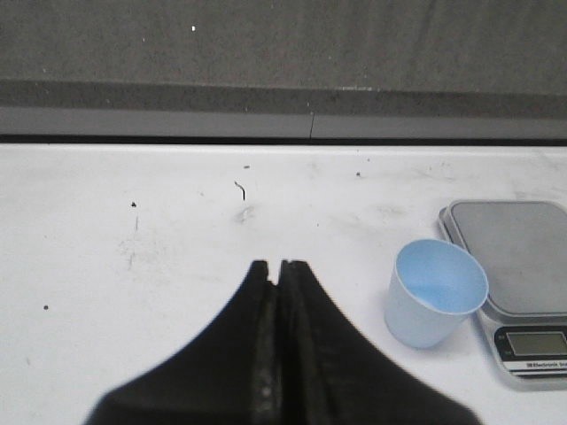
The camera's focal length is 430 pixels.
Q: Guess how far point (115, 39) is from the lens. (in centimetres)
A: Around 58.4 centimetres.
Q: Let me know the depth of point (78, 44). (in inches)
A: Estimated at 22.3 inches.
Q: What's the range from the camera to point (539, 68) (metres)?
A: About 0.612 metres from the camera.
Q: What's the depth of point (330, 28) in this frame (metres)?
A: Roughly 0.659 metres.
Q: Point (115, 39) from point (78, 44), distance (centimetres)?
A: Close to 4.7 centimetres.
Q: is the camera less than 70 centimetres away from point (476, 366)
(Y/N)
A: Y
